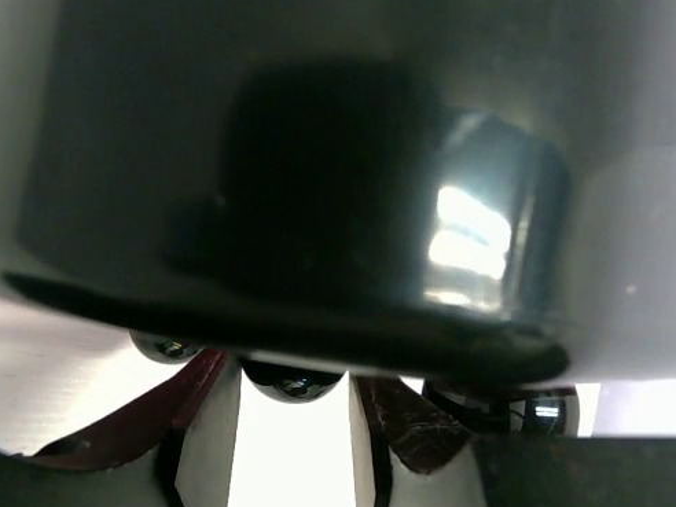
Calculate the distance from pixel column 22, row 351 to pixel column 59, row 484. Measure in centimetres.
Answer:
15.9 cm
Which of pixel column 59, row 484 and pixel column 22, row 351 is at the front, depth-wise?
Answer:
Pixel column 59, row 484
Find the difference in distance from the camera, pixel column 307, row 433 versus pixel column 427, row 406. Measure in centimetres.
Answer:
19.8 cm
